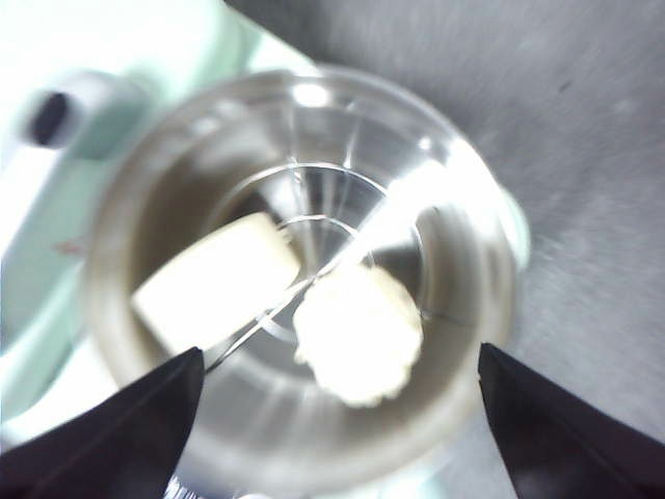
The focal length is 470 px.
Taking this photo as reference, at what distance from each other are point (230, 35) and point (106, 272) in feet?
0.403

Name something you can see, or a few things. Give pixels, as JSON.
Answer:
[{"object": "small steamer", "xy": [462, 265]}]

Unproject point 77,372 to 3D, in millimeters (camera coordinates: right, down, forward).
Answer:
(-140, 66, 250)

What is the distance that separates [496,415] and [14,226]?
0.183 meters

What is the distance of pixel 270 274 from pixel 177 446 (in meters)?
0.081

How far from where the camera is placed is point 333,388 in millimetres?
187

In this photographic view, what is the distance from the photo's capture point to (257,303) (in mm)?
179

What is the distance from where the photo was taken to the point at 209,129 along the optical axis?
0.176 meters

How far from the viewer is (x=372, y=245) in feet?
0.753

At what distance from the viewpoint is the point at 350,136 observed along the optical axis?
187mm

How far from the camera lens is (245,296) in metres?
0.176

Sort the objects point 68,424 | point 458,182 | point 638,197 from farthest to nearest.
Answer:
1. point 638,197
2. point 458,182
3. point 68,424

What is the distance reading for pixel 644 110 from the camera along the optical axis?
0.296 m

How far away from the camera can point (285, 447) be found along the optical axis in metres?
0.189

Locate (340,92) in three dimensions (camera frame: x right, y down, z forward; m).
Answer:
(0.000, -0.055, 0.165)

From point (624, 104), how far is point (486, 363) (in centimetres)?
25.8

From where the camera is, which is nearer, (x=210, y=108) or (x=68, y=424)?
(x=68, y=424)

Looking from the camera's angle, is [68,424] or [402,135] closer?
[68,424]
